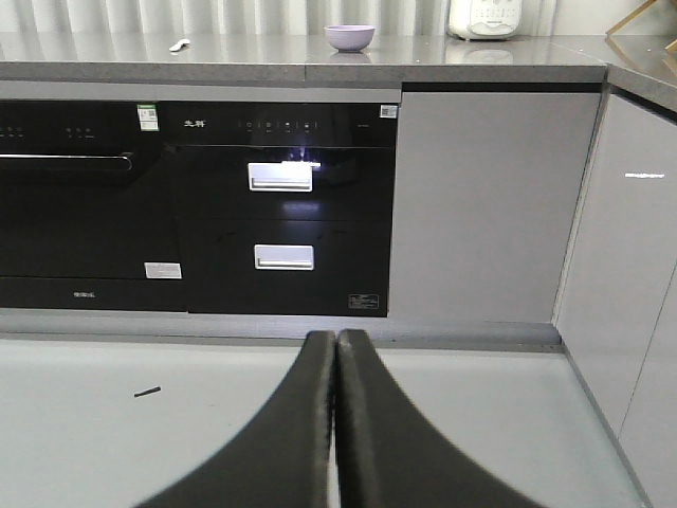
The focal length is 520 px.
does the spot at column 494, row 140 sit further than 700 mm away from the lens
yes
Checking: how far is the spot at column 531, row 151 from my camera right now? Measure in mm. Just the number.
1281
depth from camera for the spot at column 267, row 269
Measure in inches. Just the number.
58.4
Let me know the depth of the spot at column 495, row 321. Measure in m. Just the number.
1.525
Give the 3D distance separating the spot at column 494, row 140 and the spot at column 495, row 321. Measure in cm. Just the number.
54.5
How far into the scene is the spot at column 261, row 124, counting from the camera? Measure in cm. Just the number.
128.9
